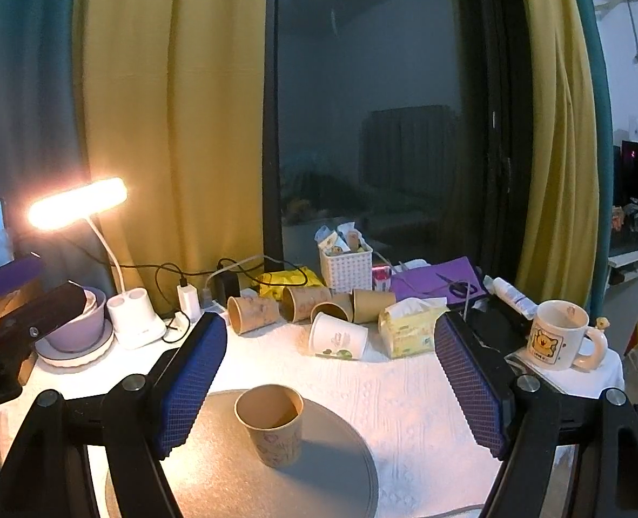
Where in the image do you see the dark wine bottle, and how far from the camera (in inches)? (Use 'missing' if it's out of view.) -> missing
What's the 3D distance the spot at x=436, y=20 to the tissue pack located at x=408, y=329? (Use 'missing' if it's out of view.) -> 44.6 inches
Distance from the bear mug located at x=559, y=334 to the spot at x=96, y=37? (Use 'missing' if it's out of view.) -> 34.5 inches
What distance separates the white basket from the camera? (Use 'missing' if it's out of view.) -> 26.8 inches
